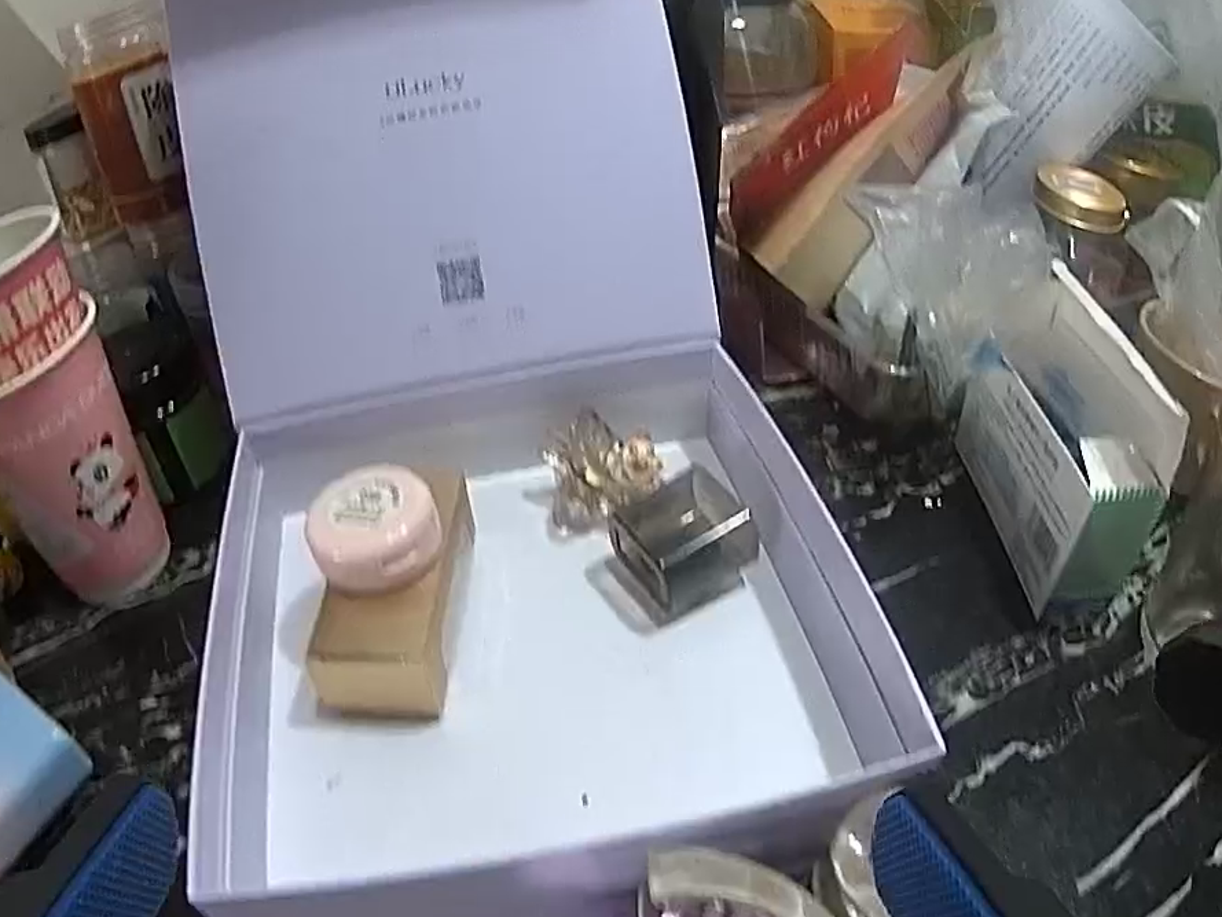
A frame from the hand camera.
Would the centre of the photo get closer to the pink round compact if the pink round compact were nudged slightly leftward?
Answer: No.
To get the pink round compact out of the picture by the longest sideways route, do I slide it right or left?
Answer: Right.
